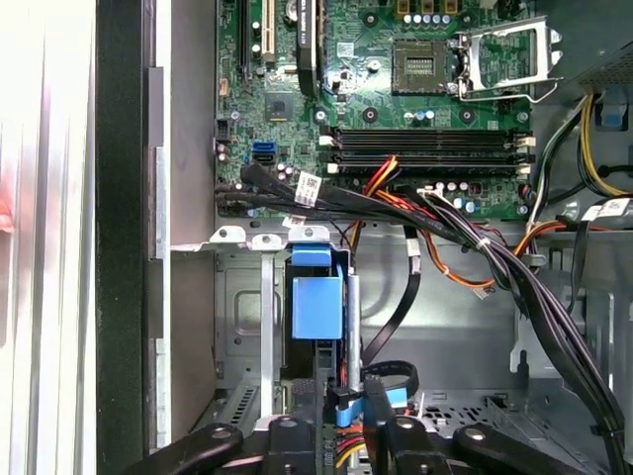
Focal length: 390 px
Input: Along the optical axis, what's the offset from the point at (382, 427) to the motherboard at (396, 99), in m? Roughly is fine. Format: JSON
Output: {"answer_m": 0.19}
Input: Along the optical axis, what's the offset from the disk at (317, 307) to the point at (576, 375), in m? Roughly is fine. Format: JSON
Output: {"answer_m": 0.03}
Input: Along the optical axis, what's the offset from the small blue connector at (341, 410) to the point at (195, 329), in m? Roughly is fine. Format: JSON
Output: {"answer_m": 0.10}
